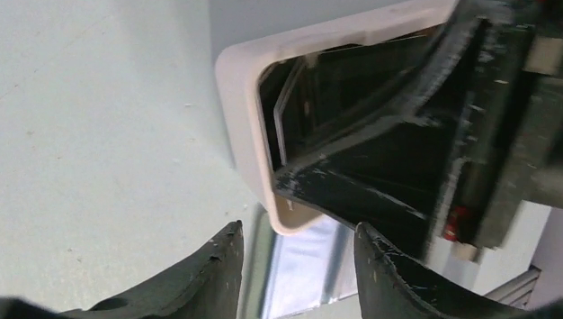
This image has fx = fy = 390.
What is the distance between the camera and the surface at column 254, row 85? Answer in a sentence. It's about 0.170m away.
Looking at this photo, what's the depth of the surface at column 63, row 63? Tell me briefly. Roughly 0.181m from the viewpoint.
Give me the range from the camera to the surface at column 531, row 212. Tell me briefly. 0.563m from the camera.
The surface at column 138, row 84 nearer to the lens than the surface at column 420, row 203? No.
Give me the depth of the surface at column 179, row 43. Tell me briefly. Close to 0.206m.
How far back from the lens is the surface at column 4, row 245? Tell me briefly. Looks like 0.192m.
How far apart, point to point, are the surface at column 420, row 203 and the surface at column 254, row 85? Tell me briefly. Estimated: 0.085m.
